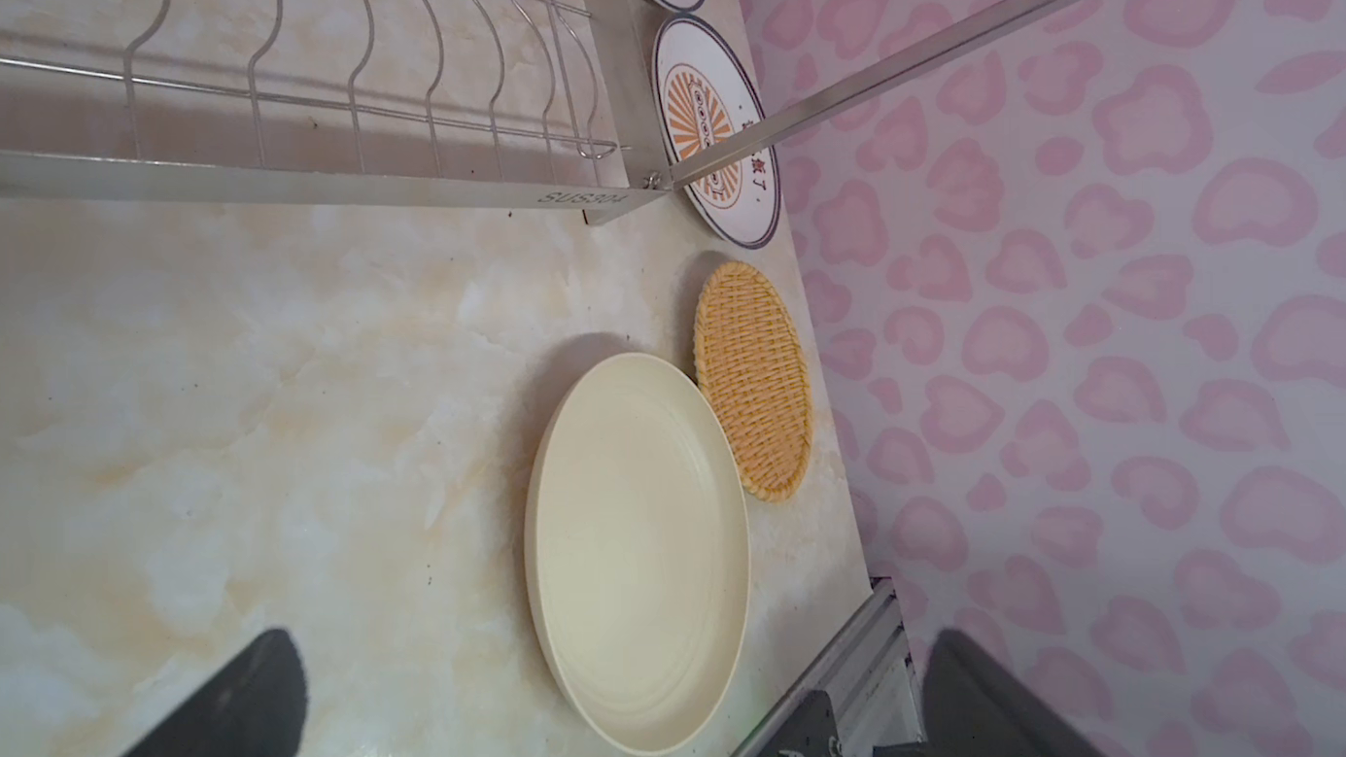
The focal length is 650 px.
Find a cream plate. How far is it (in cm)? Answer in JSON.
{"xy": [634, 500], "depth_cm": 40.4}
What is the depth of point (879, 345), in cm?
70.5
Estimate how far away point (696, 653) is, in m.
0.41
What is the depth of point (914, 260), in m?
0.68
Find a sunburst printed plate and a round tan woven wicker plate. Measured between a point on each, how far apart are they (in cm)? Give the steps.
Sunburst printed plate: pixel (705, 91), depth ≈ 59.9 cm
Round tan woven wicker plate: pixel (750, 359), depth ≈ 54.4 cm
Difference in the image plane ≈ 22.6 cm
Depth difference = 59.9 - 54.4 = 5.5 cm
Straight-line distance = √(difference in the image plane² + depth difference²) = √(22.6² + 5.5²) = 23.3 cm
